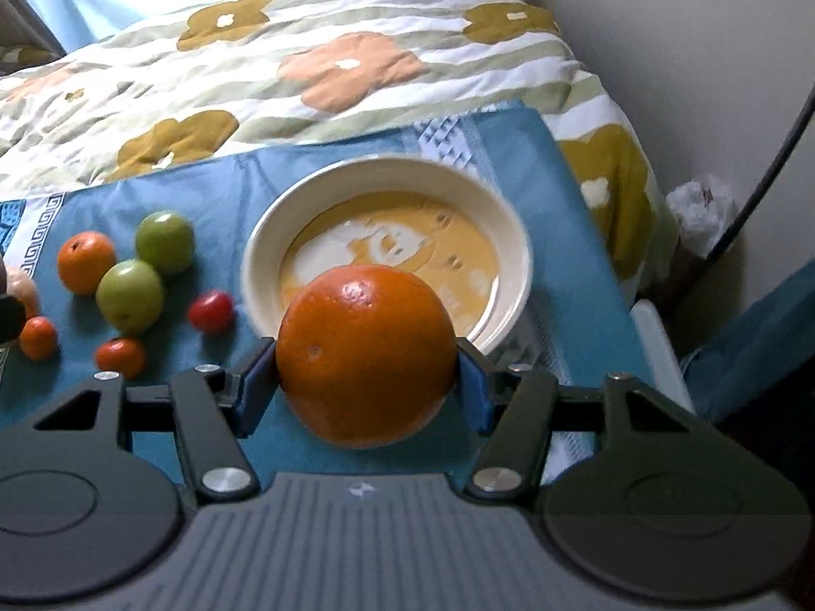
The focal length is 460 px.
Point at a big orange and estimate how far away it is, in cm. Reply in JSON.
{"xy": [367, 355], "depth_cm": 11.2}
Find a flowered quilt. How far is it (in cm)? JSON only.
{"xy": [292, 62], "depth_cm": 91.4}
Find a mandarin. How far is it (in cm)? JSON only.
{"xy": [86, 263], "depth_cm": 33.7}
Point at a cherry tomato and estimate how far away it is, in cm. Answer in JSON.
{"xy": [210, 312], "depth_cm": 31.0}
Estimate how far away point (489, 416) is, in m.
0.092
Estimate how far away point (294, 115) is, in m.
0.799
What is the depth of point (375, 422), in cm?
11.4
